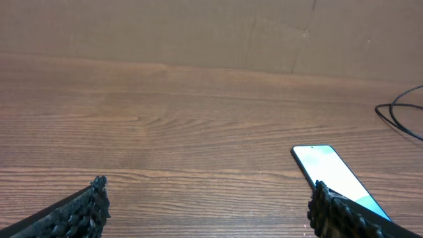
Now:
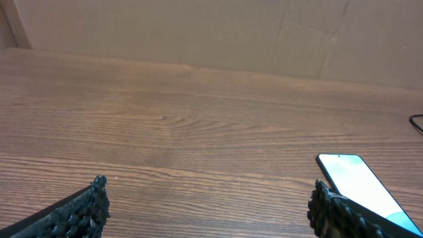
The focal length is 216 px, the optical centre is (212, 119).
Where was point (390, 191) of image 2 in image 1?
[358, 177]
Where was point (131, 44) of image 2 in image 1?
[103, 44]
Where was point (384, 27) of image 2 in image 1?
[349, 23]
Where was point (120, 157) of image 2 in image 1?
[93, 161]
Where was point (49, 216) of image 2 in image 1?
on the gripper
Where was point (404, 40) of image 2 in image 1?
[368, 35]
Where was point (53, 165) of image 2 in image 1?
[19, 174]
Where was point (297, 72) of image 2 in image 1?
[272, 68]
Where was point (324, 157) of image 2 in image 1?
[298, 148]
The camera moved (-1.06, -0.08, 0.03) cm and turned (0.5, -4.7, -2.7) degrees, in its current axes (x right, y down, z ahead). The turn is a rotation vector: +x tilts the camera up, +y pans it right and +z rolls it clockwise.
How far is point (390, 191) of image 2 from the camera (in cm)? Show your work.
Match in image 1: (358, 177)
Lens distortion: small
Without the rotation = (358, 177) rotated by (-0.5, 4.7, 2.7) degrees = (383, 190)
Shift in x = 383 - 390 = -7 px, too small to triangulate
Depth ~ 30.9 cm
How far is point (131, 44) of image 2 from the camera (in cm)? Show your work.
Match in image 1: (103, 44)
Lens distortion: small
Without the rotation = (103, 44) rotated by (-0.5, 4.7, 2.7) degrees = (128, 44)
Shift in x = 128 - 131 = -3 px, too small to triangulate
Depth ~ 58.3 cm
